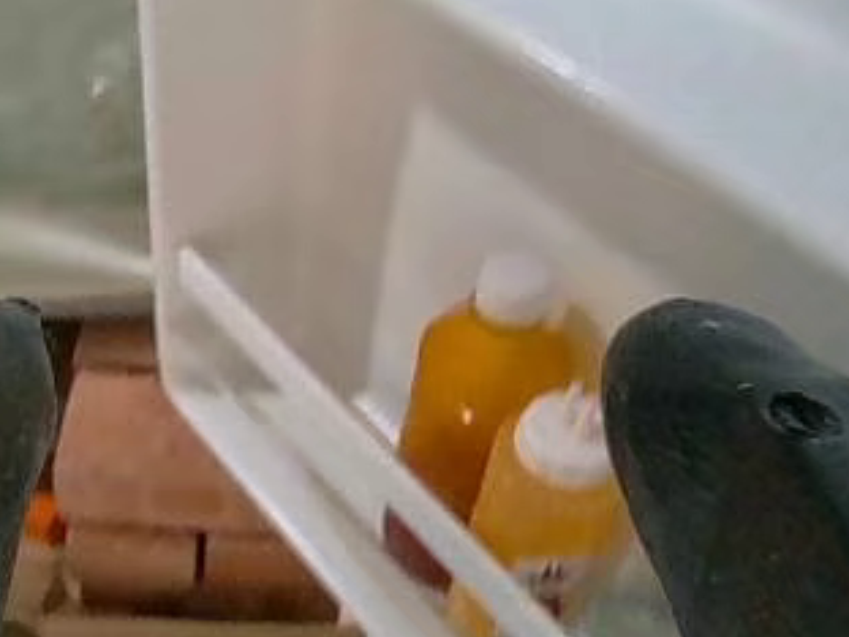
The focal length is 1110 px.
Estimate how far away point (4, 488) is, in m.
0.089
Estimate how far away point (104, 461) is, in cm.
75.5
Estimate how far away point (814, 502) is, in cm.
6.8
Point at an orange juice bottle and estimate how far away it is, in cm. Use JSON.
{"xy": [496, 349], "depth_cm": 43.1}
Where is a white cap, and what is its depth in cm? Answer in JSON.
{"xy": [559, 436], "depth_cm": 40.6}
